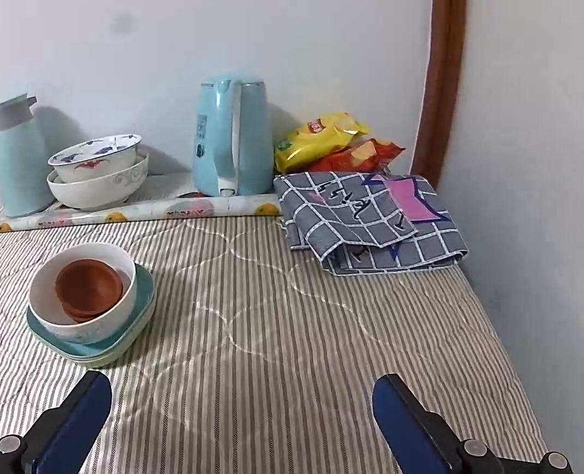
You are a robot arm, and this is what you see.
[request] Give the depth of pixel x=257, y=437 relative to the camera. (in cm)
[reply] Roughly 25.7cm.
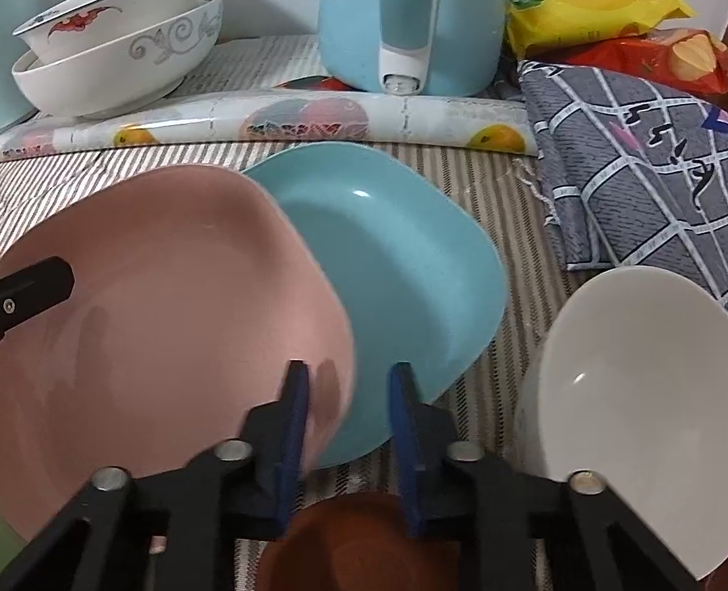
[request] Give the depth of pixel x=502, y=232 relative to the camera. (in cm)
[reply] Roughly 21.8cm.
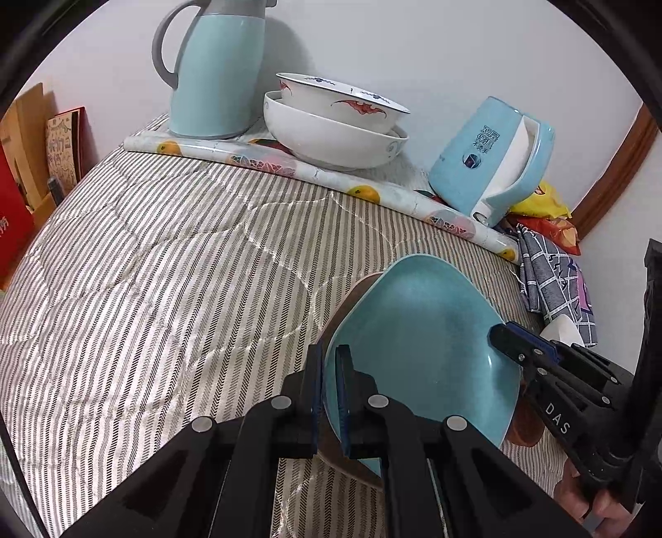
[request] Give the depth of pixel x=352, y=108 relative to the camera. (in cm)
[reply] Roughly 21.5cm.
